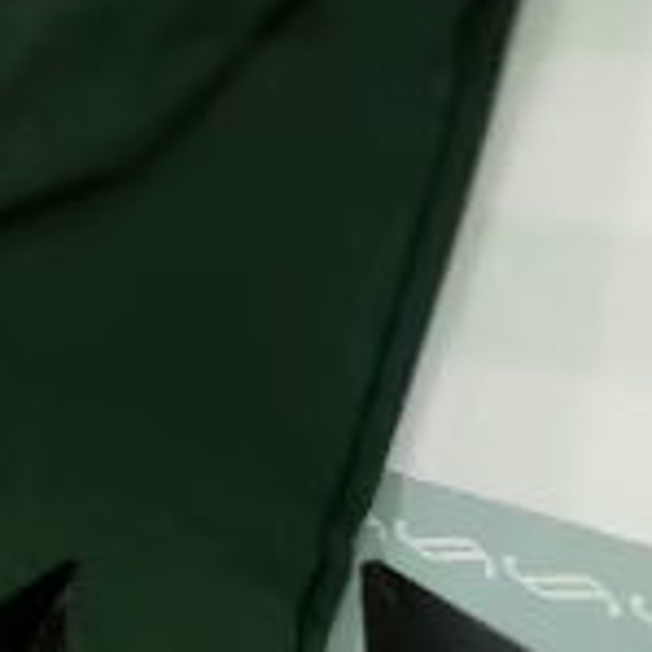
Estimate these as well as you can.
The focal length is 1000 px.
Report the depth value at the surface at (x=59, y=94).
=> 338 millimeters
how far is the surface at (x=247, y=531) from the surface at (x=115, y=448) in real life
=> 60 millimeters
Which has the lower depth value, the surface at (x=115, y=448) or the surface at (x=417, y=32)?
=> The surface at (x=417, y=32)
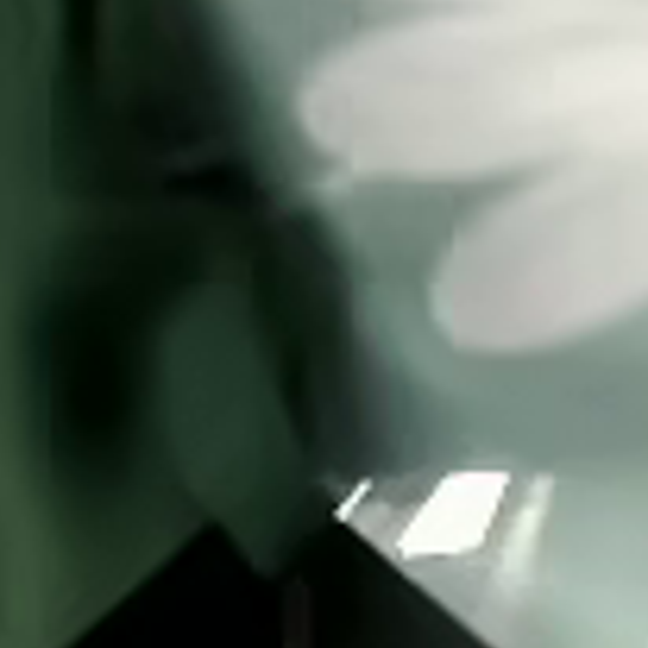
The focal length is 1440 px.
Report the depth value at the surface at (x=581, y=386).
=> 149 millimeters
how far is the surface at (x=198, y=40) from the surface at (x=235, y=3) in real life
=> 8 millimeters
Which has the lower depth value, the surface at (x=160, y=179) or the surface at (x=550, y=84)?
=> The surface at (x=550, y=84)
